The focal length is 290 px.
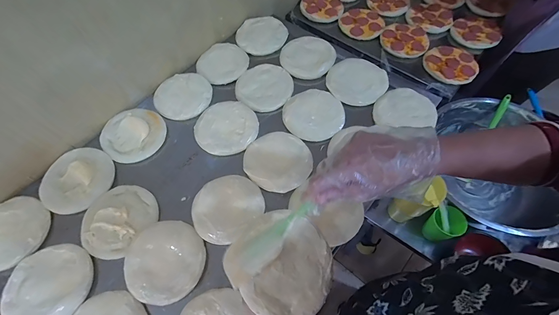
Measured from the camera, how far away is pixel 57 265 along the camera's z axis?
0.534 metres

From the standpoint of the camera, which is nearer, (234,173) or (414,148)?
(414,148)

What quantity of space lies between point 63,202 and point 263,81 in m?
0.533

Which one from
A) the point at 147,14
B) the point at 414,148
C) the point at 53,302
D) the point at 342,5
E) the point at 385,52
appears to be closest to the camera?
the point at 414,148

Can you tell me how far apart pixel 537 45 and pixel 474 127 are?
0.280 meters

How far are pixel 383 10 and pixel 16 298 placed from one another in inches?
48.53

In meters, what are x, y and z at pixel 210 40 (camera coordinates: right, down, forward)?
(-0.201, -0.341, 0.833)

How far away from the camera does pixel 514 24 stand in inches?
33.88

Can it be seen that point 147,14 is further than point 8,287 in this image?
Yes

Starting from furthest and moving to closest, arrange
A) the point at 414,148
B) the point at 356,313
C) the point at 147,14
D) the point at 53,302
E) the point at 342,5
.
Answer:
1. the point at 342,5
2. the point at 147,14
3. the point at 53,302
4. the point at 356,313
5. the point at 414,148

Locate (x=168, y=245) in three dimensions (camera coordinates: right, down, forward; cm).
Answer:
(-21.1, 16.8, 54.5)

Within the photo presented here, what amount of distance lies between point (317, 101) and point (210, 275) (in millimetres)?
457

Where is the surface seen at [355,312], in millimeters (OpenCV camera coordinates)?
(117, 239, 442)

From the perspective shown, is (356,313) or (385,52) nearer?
(356,313)

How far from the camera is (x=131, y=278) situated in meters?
0.522

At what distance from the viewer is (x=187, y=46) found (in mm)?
784

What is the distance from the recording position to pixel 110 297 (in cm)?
51.0

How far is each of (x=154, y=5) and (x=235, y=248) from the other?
22.59 inches

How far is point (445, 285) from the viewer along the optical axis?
294mm

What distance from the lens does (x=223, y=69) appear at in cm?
78.4

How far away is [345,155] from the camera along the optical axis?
0.331 metres

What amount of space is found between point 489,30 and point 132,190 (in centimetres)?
112.4

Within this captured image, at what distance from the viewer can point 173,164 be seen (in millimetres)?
669
